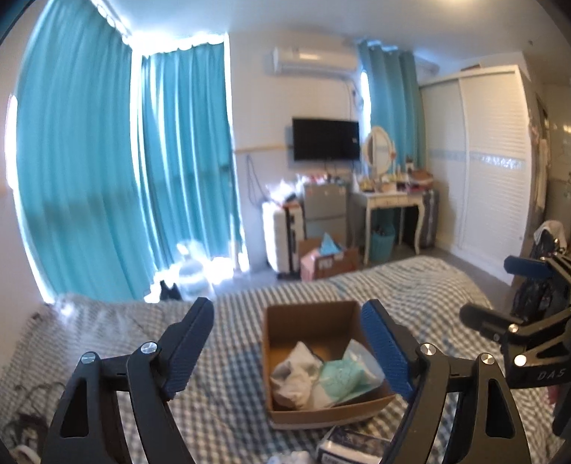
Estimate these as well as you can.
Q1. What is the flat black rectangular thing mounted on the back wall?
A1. A television screen

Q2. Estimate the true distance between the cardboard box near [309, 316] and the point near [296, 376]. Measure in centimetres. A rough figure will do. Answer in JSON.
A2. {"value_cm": 15}

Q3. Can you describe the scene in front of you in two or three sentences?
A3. I'm looking at a bright room with tall turquoise curtains, a white wardrobe and a dressing table with a mirror. In front of me, an open brown box holding crumpled white and pale green items sits on a checkered cloth surface. Black gripper fingers with blue pads reach in from the bottom and right edges.

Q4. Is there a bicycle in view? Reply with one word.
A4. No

